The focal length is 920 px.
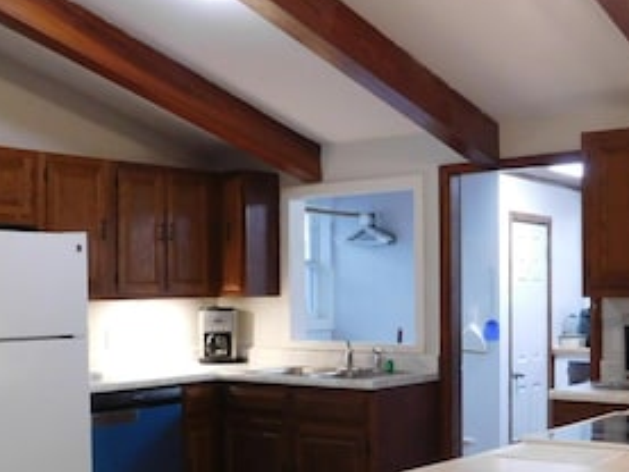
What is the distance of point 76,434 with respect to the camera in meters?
4.19

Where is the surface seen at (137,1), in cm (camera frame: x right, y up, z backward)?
(-79, 104, -420)

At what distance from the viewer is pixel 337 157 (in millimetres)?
5426

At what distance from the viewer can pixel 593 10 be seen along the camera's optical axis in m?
3.53

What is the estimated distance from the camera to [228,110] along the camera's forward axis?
5.04m

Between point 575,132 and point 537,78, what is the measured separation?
0.44m

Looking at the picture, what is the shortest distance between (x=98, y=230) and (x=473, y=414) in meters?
2.76

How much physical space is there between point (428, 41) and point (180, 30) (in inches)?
47.1

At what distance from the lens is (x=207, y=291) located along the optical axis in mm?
5585

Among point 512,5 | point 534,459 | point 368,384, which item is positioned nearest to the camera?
point 534,459

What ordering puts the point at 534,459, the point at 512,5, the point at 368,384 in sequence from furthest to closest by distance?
the point at 368,384
the point at 512,5
the point at 534,459

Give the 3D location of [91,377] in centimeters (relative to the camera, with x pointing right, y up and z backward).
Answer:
(-113, -73, -467)

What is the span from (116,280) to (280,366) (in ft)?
3.78

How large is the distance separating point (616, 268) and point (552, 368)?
260 cm

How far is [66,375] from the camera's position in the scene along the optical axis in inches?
164

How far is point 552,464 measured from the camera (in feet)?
6.78

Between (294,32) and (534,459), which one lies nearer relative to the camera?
(534,459)

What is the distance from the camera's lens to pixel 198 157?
5872 mm

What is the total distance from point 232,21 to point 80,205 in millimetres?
1377

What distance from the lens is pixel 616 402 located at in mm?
3676

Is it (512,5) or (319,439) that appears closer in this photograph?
(512,5)

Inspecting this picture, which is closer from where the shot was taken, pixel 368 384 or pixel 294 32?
pixel 294 32

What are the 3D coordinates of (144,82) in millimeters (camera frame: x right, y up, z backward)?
(-848, 759, -4682)
